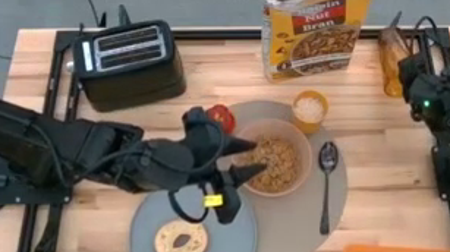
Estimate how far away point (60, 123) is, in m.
0.619
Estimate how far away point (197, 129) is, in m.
0.632
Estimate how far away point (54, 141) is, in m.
0.607
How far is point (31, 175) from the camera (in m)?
0.879
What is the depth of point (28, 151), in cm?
86.9
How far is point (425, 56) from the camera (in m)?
0.933
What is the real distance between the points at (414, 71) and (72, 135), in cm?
66.7
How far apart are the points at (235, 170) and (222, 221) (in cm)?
7.3
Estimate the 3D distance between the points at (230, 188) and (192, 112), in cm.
11.7
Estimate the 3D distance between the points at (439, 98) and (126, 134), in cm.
55.7
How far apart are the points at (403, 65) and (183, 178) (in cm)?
53.0
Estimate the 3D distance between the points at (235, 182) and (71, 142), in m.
0.223
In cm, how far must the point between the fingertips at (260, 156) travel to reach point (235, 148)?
4.0
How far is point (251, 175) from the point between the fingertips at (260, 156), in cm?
4.2
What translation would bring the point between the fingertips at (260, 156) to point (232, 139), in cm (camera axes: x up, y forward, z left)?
2.6, -1.0, 4.3
